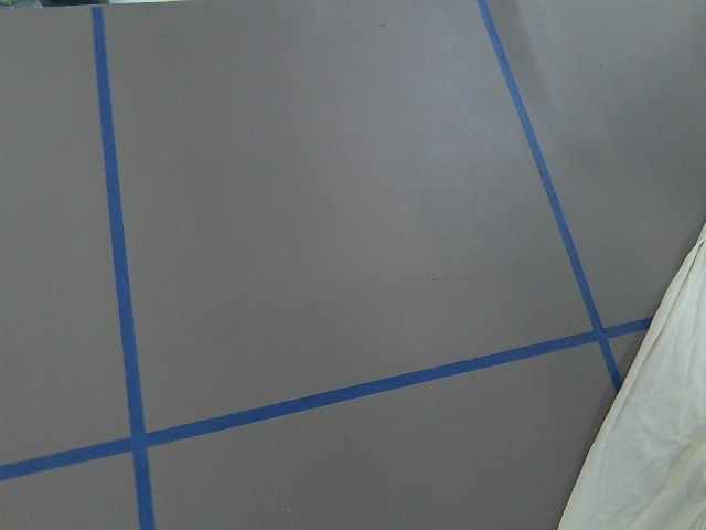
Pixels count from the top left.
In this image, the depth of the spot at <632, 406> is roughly 45.4 cm.
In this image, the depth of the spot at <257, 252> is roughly 44.0 cm.
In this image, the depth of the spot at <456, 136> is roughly 51.4 cm.
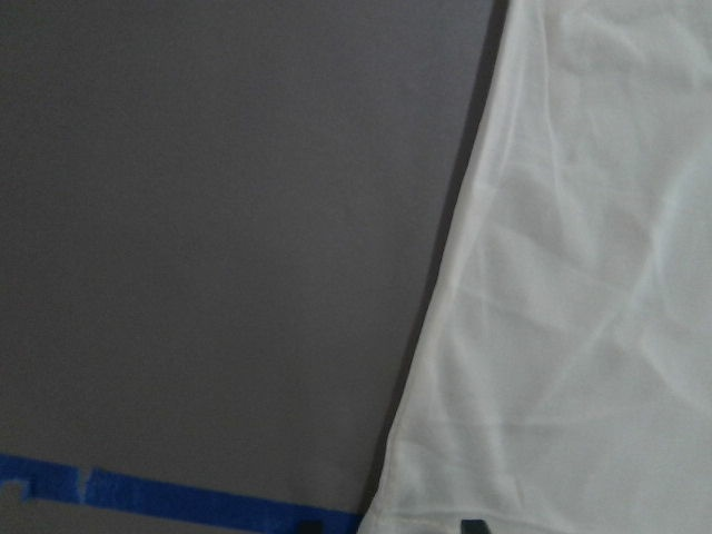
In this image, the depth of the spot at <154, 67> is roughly 14.3 cm.
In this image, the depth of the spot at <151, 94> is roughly 14.3 cm.
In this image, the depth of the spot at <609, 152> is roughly 17.2 cm.
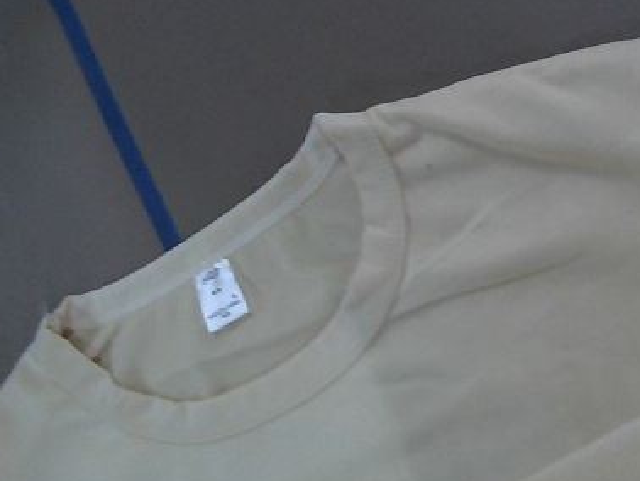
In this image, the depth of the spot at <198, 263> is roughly 34.5 cm.
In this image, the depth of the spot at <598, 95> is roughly 26.5 cm.
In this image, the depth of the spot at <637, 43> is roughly 26.0 cm.
